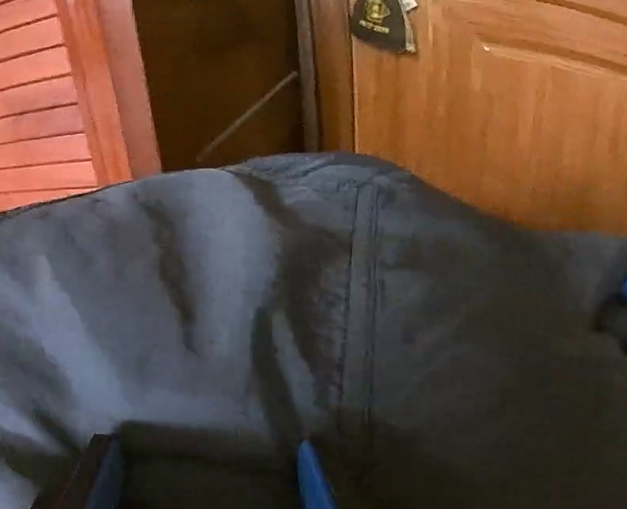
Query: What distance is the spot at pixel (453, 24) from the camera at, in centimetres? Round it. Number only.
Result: 69
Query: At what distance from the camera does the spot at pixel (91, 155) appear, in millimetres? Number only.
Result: 342
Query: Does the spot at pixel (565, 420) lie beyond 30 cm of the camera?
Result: no
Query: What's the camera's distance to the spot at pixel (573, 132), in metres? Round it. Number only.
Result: 0.73
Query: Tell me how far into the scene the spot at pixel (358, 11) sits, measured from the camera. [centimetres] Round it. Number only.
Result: 69
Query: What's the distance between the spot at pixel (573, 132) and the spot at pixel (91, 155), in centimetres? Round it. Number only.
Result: 74
